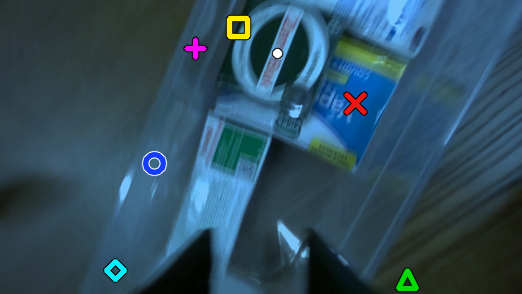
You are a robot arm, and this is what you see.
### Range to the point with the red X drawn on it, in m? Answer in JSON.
{"estimate_m": 0.171}

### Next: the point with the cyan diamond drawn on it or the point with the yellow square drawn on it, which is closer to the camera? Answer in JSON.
{"estimate": "point with the yellow square drawn on it"}

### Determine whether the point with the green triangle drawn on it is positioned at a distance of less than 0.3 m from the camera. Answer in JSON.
{"estimate": true}

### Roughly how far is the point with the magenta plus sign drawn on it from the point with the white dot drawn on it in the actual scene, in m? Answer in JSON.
{"estimate_m": 0.095}

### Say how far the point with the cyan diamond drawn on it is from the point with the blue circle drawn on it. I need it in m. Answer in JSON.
{"estimate_m": 0.113}

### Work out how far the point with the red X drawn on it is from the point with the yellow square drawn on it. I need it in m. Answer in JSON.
{"estimate_m": 0.088}

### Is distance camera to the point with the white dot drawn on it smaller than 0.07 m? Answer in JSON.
{"estimate": false}

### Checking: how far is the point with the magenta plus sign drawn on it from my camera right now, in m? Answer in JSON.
{"estimate_m": 0.227}

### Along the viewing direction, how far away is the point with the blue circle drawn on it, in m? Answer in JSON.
{"estimate_m": 0.239}

